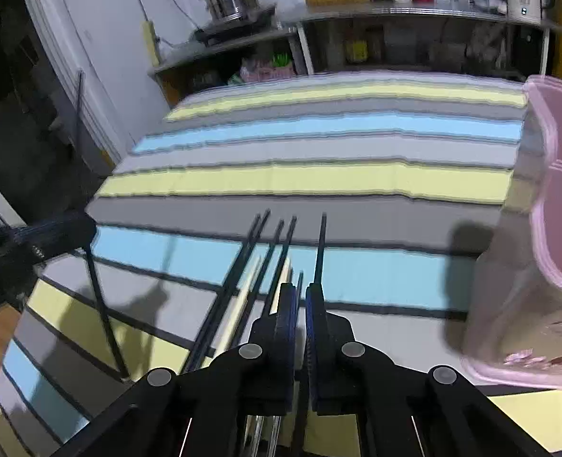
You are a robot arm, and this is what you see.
Guess how far the spot at 342,209 is from the lens. I need it in cm. Roughly is fine. Just the number. Answer: 25
Next: the spot at 52,140 or the spot at 140,254, which is closer to the camera? Answer: spot at 140,254
I want the one farther from the camera, the spot at 133,121 or the spot at 202,106. Answer: spot at 133,121
